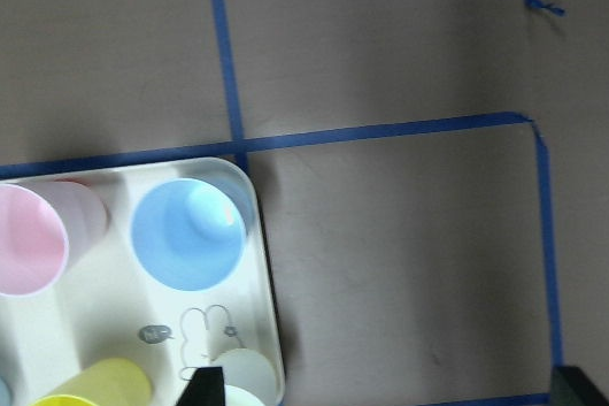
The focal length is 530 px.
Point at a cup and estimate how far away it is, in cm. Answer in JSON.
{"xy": [38, 223], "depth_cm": 36.9}
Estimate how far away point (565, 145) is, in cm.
35.9
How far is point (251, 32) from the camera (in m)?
0.35
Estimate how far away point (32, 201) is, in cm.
36.8
